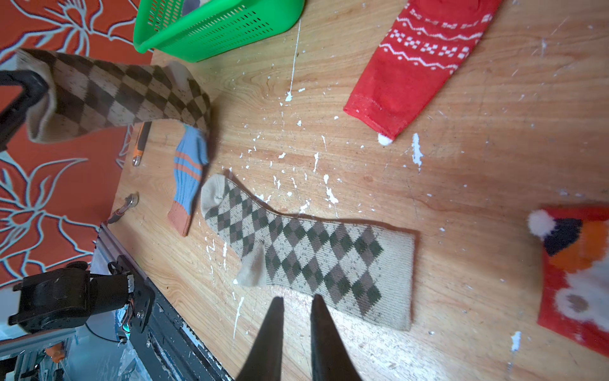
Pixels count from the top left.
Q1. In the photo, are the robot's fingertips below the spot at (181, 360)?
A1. no

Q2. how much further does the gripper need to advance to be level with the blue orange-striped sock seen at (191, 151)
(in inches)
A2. about 11.4 inches

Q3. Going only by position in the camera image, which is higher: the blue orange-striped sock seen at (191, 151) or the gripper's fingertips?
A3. the blue orange-striped sock seen at (191, 151)

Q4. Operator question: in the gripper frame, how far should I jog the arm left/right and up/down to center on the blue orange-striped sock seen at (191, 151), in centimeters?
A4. 18.8 centimeters to the left / 2.7 centimeters down

